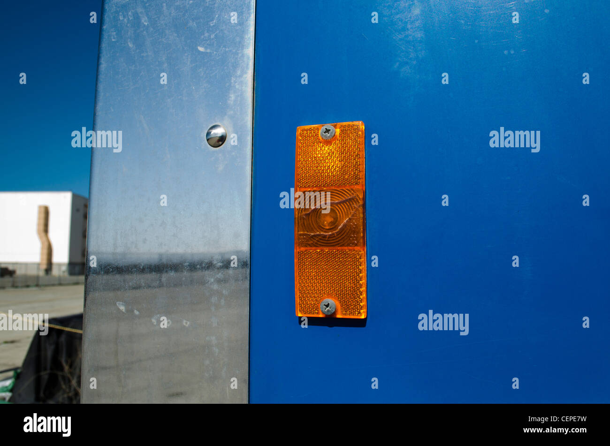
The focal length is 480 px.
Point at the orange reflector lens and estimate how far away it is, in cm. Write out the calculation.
Pixel: (329, 222)
Endpoints: (329, 124), (331, 317)
Size in pixels = sqrt((331 - 329)^2 + (317 - 124)^2) = 193 px
True size ≈ 10.4 cm
Distance = focal length * true size / size in pixels = 480 * 10.4 / 193 = 25.9 cm
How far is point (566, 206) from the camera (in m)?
0.242
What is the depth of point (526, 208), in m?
0.245
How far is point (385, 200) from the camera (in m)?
0.257
